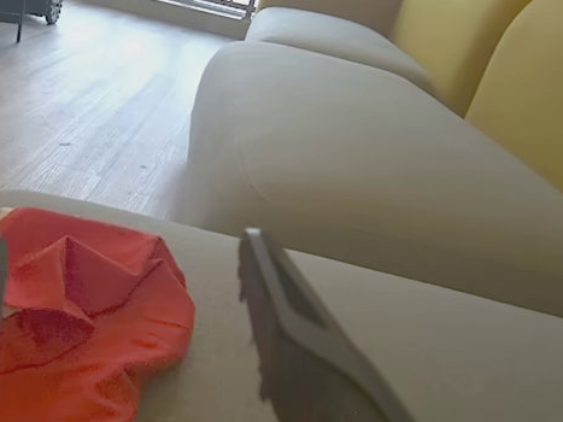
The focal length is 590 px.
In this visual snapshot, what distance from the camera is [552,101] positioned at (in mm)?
1297

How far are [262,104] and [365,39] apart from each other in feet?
3.726

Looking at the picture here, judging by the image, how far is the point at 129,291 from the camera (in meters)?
0.324

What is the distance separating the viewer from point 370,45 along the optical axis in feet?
6.410

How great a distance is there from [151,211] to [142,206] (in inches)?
0.94

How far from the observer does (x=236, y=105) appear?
3.376 feet

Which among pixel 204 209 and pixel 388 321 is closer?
pixel 388 321

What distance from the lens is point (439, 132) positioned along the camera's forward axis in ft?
3.748

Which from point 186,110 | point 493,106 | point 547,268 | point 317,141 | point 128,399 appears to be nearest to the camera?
point 128,399

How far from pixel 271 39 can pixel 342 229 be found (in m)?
1.259

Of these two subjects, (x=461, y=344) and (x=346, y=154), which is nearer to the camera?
(x=461, y=344)

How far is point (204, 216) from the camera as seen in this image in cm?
79.9

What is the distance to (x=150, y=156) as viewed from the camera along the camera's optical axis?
153.3 centimetres

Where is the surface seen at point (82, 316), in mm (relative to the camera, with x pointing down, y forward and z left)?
(55, 289, 99)

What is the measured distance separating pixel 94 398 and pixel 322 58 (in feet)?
4.329

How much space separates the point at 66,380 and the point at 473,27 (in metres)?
1.697

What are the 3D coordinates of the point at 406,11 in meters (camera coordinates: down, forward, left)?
(-0.770, 2.423, -0.472)

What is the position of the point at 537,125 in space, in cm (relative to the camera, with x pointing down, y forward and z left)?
(-17.2, 132.5, -49.1)

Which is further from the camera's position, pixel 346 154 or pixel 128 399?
pixel 346 154

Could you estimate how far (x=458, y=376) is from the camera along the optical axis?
1.382 ft

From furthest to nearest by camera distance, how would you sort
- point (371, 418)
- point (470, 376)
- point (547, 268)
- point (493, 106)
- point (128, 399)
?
1. point (493, 106)
2. point (547, 268)
3. point (470, 376)
4. point (128, 399)
5. point (371, 418)

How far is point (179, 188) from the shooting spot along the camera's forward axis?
1.438m

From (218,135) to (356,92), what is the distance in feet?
1.327
